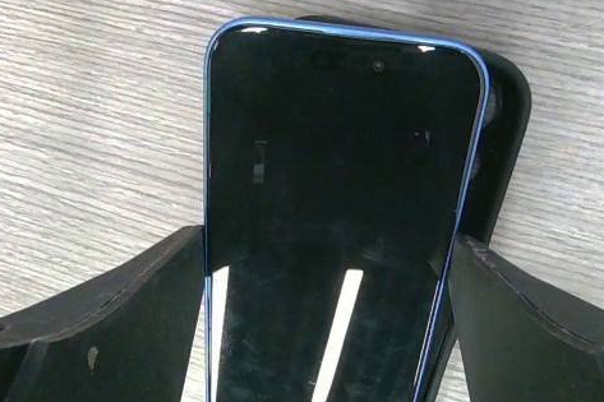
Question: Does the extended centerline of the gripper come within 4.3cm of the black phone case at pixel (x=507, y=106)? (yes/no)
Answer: No

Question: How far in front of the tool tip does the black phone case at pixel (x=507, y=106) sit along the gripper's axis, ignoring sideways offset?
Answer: 23mm

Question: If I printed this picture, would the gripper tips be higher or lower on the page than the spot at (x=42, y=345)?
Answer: Higher

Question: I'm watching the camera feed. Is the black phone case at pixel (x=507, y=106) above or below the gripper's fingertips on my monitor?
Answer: Above

